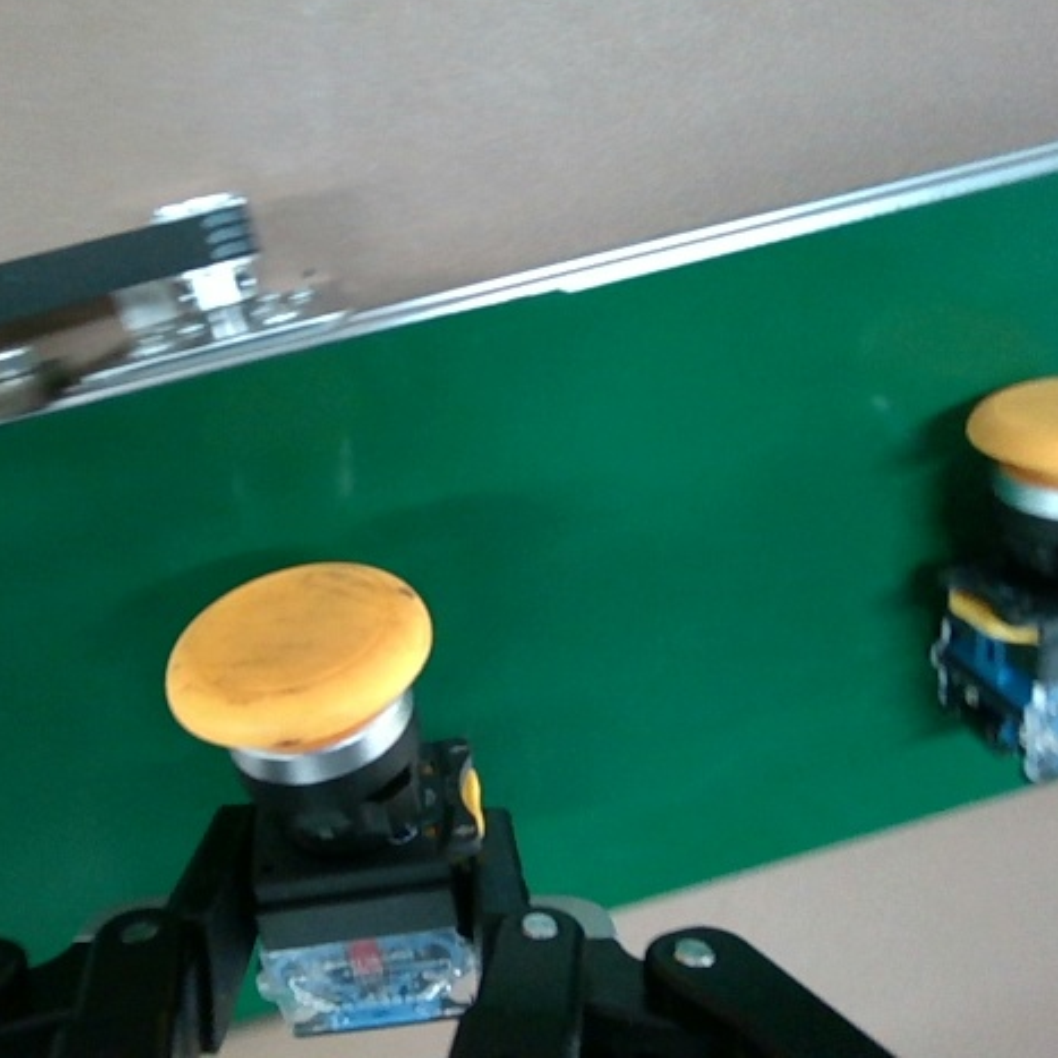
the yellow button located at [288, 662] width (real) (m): 0.040
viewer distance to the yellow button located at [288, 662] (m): 0.129
